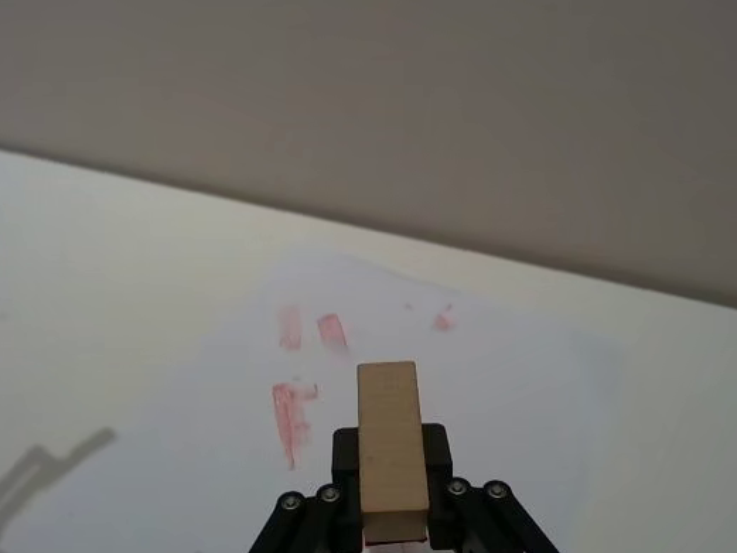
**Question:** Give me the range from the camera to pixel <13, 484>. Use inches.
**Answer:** That's 10.7in.

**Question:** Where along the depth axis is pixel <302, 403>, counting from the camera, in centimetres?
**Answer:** Looks like 29.0cm.

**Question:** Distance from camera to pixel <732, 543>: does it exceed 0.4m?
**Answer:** no

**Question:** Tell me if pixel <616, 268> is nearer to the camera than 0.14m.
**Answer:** no

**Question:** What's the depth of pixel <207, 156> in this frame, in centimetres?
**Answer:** The depth is 41.4cm.

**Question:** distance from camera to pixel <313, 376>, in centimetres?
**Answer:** Its depth is about 30.2cm.

